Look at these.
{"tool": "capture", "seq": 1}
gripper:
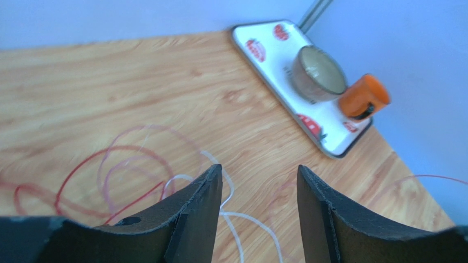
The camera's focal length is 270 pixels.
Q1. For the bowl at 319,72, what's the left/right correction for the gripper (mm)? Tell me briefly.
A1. Roughly 118 millimetres right.

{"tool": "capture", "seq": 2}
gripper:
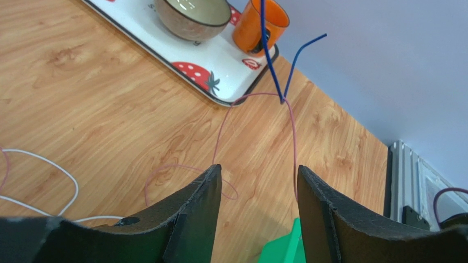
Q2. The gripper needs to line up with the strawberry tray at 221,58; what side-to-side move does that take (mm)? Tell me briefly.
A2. Roughly 75 millimetres left.

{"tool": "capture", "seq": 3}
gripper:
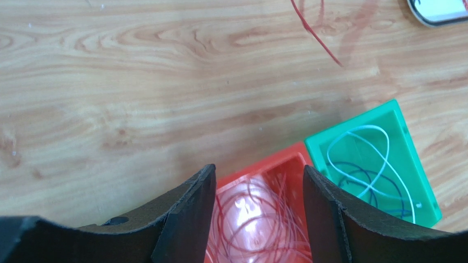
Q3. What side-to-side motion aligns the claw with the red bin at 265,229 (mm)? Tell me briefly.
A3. Maybe 6 millimetres right.

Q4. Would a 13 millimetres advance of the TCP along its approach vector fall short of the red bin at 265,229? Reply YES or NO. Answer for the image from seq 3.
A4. YES

